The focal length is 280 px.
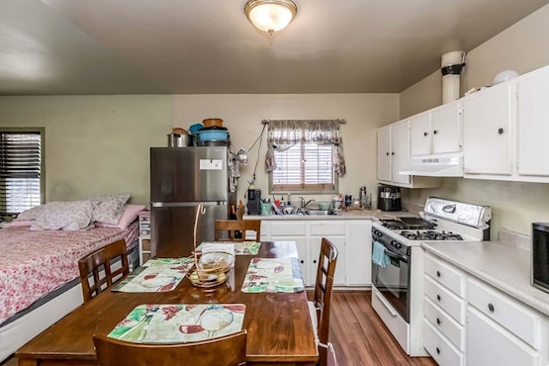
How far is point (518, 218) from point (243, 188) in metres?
2.96

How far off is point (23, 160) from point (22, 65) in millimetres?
1756

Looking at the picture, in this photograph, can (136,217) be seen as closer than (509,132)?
No

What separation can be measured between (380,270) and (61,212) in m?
3.74

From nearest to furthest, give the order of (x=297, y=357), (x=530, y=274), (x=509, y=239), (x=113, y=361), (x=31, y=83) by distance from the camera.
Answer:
(x=113, y=361) → (x=297, y=357) → (x=530, y=274) → (x=509, y=239) → (x=31, y=83)

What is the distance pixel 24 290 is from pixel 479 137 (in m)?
3.51

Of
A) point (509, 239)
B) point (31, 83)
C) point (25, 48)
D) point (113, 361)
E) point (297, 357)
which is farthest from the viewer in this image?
point (31, 83)

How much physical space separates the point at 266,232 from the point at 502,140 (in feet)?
7.70

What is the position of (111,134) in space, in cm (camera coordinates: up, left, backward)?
(71, 236, -401)

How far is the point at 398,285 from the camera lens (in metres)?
2.42

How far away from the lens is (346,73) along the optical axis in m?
3.12

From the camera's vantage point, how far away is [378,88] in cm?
376

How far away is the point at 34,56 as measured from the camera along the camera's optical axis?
2.64 meters

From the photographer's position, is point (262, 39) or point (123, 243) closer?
point (123, 243)

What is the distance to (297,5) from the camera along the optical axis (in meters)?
1.79

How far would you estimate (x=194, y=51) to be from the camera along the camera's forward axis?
8.11 ft

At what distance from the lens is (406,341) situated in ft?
7.39

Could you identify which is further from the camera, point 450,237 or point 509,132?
point 450,237

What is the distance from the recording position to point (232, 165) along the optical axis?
363cm

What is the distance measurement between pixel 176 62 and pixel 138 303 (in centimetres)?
228

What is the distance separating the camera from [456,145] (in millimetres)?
2210

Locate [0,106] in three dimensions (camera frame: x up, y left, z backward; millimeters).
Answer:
(1092, 3905, -3926)

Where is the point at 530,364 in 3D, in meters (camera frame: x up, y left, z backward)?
(-0.83, -1.17, -1.30)
